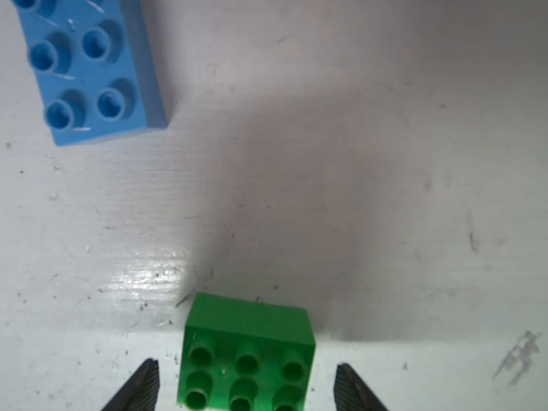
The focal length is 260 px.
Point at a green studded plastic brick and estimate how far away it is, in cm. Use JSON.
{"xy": [248, 342], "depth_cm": 9.0}
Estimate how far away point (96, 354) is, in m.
0.117
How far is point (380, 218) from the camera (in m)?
0.106
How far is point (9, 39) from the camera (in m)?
0.097
